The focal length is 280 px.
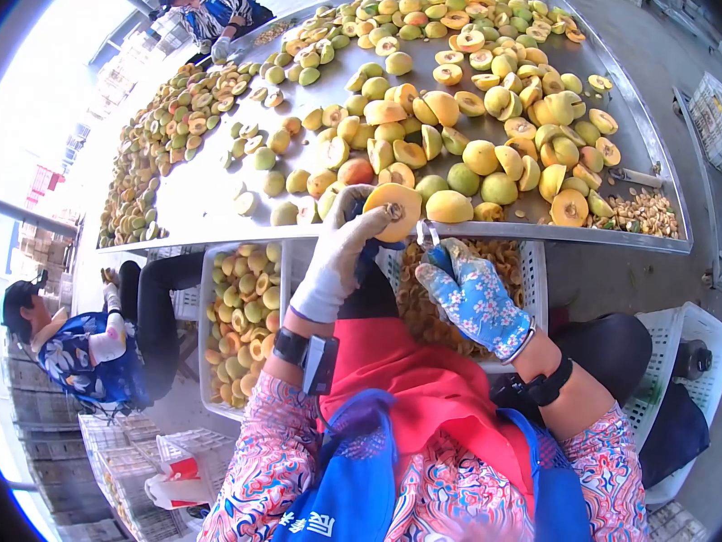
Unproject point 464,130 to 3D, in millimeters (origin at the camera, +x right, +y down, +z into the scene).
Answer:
(194, -272, 456)

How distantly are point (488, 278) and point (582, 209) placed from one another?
9.51 inches

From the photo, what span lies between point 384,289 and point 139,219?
3.190 feet

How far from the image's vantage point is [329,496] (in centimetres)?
17.4

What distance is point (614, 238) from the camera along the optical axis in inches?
10.97

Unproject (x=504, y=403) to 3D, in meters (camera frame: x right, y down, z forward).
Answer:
(0.173, 0.162, 0.277)

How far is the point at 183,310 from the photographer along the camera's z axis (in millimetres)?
889

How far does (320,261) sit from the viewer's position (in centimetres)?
30.8

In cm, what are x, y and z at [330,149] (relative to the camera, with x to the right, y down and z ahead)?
(-6.2, -23.5, 50.1)

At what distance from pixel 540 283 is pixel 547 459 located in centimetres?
38.8

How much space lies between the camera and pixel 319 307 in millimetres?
318

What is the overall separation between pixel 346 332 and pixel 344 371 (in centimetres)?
6.8

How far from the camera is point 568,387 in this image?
21.2cm

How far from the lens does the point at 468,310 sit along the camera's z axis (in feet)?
0.817

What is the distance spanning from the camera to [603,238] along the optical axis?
0.287m

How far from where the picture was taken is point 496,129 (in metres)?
0.452

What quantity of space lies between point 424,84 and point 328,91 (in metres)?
0.256

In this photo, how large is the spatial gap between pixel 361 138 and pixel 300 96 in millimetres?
305
